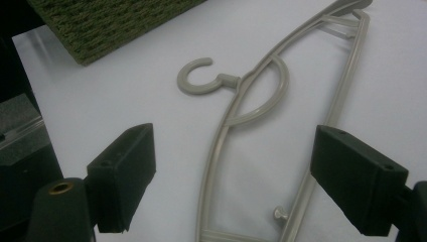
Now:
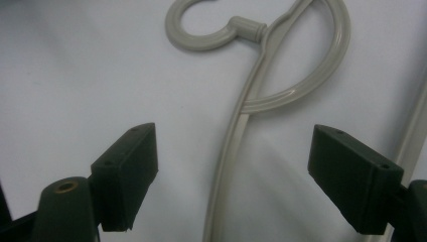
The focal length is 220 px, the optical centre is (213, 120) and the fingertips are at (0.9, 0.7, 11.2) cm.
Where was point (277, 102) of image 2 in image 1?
[248, 117]
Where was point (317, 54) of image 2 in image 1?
[272, 93]
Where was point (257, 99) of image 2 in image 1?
[234, 117]
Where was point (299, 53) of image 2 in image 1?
[261, 93]
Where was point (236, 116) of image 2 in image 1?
[220, 127]
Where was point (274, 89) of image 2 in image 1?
[245, 113]
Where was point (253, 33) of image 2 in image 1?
[232, 82]
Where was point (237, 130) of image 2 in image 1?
[220, 137]
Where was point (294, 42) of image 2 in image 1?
[258, 87]
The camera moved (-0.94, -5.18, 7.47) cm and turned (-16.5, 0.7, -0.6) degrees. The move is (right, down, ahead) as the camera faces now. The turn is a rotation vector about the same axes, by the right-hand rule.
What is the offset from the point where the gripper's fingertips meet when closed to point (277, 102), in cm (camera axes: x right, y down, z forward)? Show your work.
Same point in image 1: (248, 117)
Lens distortion: small
Corrected for the turn = (248, 117) rotated by (16.5, -0.7, 0.6) degrees = (247, 52)
Shift in y = 52 - 102 = -50 px
Pixels from centre = 52 - 120 = -68 px
Depth = (focal length × move down - pixels from centre × move ahead) / shift = (220 × (-5.18) - (-68) × 7.47) / (-50) = (-1139.6 - (-507.96)) / (-50) = -631.64 / (-50) = 12.6 cm
Right of the camera = (x - centre x) × depth / focal length = (277 - 213) × 12.6 / 220 = 3.7 cm
Down from the camera = (y - centre y) × depth / focal length = (102 - 120) × 12.6 / 220 = -1.0 cm
Offset = (right, down, depth) - fingertips = (3.7, -1.0, 12.6) - (0.9, 0.7, 11.2) = (2.8, -1.7, 1.4) cm
Between the fingers? no
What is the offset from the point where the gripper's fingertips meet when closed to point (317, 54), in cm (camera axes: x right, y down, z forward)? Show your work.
Same point in image 1: (272, 93)
Lens distortion: small
Corrected for the turn = (272, 93) rotated by (16.5, -0.7, 0.6) degrees = (274, 25)
Shift in x = 274 - 317 = -43 px
Pixels from centre = 274 - 213 = 61 px
Depth = (focal length × move right - pixels from centre × move ahead) / shift = (220 × (-0.94) - 61 × 7.47) / (-43) = (-206.8 - 455.67) / (-43) = -662.47 / (-43) = 15.4 cm
Right of the camera = (x - centre x) × depth / focal length = (317 - 213) × 15.4 / 220 = 7.3 cm
Down from the camera = (y - centre y) × depth / focal length = (54 - 120) × 15.4 / 220 = -4.6 cm
Offset = (right, down, depth) - fingertips = (7.3, -4.6, 15.4) - (0.9, 0.7, 11.2) = (6.4, -5.3, 4.2) cm
Between the fingers? no
